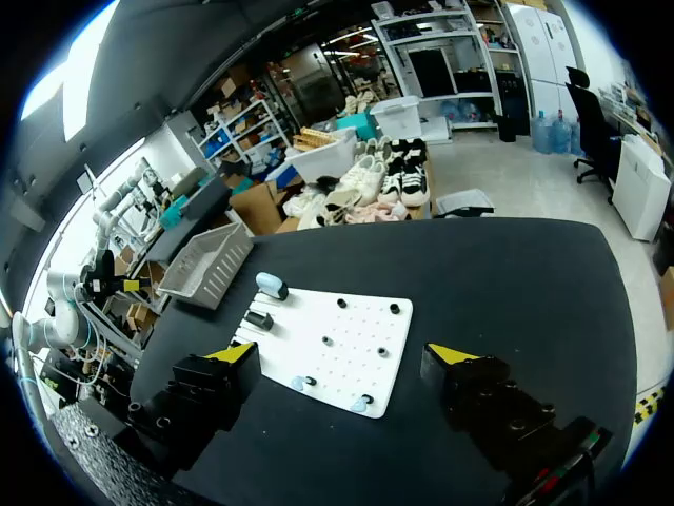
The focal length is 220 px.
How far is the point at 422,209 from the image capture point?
0.820 meters

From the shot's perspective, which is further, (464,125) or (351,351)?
(464,125)

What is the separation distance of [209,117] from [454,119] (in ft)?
15.163

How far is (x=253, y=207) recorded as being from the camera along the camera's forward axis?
163.5 cm

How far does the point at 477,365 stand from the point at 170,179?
5239mm

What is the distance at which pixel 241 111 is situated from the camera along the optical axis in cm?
283.6

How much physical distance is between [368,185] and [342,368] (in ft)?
2.691

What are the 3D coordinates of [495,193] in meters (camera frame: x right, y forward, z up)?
(1.229, 1.402, 0.570)

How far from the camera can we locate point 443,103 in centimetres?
210.0

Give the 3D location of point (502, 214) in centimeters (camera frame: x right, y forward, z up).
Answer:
(114.3, 124.7, 35.6)

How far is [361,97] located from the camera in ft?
4.130

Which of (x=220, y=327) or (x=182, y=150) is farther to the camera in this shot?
(x=182, y=150)

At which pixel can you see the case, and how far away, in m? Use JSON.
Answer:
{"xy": [270, 283], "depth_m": 0.346}

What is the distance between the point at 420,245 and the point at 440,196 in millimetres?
1542

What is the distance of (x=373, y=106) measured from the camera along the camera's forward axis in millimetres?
1224

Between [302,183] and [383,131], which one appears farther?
[302,183]

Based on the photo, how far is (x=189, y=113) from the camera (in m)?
3.321

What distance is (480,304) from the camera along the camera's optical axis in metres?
0.245
